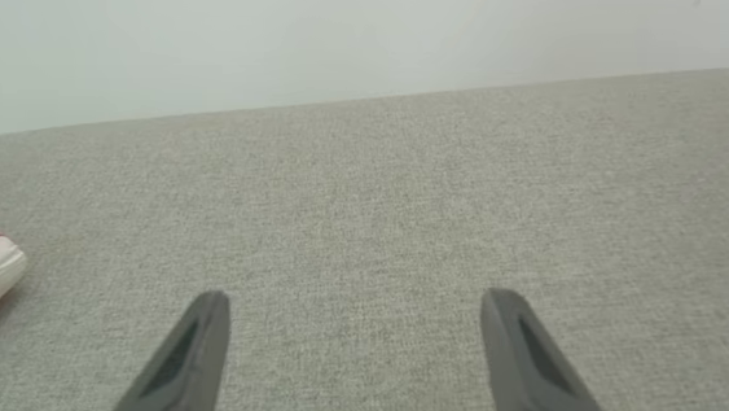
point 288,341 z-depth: 18.1 centimeters
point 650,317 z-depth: 17.8 centimeters
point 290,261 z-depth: 21.5 centimeters
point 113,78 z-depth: 51.1 centimeters
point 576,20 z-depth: 51.3 centimeters
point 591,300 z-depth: 18.6 centimeters
